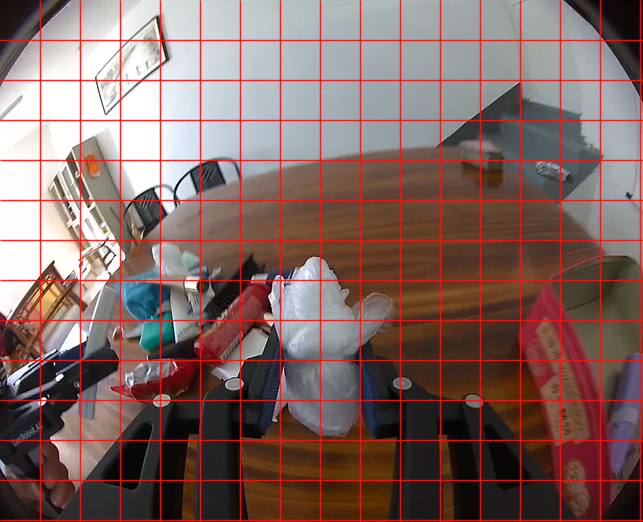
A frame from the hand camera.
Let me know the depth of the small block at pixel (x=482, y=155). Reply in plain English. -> The small block at pixel (x=482, y=155) sits about 39.9cm away.
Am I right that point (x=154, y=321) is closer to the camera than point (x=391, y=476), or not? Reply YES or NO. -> NO
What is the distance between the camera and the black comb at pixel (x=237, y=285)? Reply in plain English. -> 25.7cm, roughly.
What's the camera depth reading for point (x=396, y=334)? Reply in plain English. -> About 19.4cm from the camera.
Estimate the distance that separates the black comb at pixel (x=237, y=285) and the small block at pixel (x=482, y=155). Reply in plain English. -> Around 53.7cm.
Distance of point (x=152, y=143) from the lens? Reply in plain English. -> Depth: 178.9cm.
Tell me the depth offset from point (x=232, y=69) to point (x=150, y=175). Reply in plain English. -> It's 72.0cm deeper.
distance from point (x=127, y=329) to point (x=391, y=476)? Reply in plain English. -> Around 36.9cm, point to point.
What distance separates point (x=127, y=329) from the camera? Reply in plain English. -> About 28.1cm from the camera.
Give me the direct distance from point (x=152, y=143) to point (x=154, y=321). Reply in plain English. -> Just about 249.7cm.
